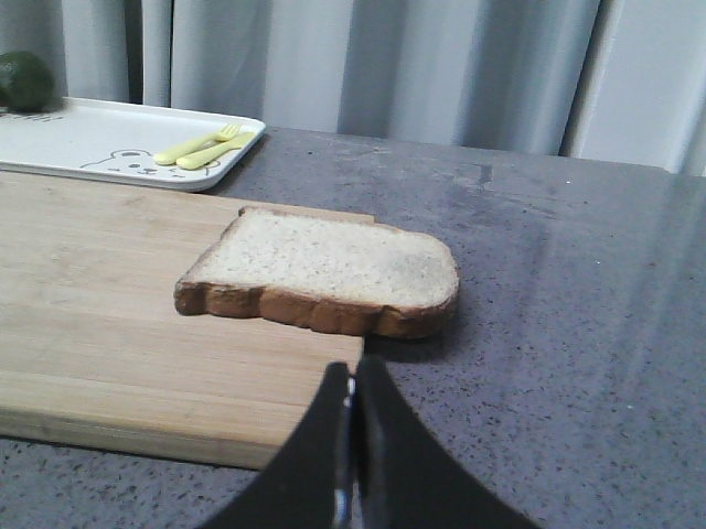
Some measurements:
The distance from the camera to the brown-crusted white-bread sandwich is 28.2 cm.
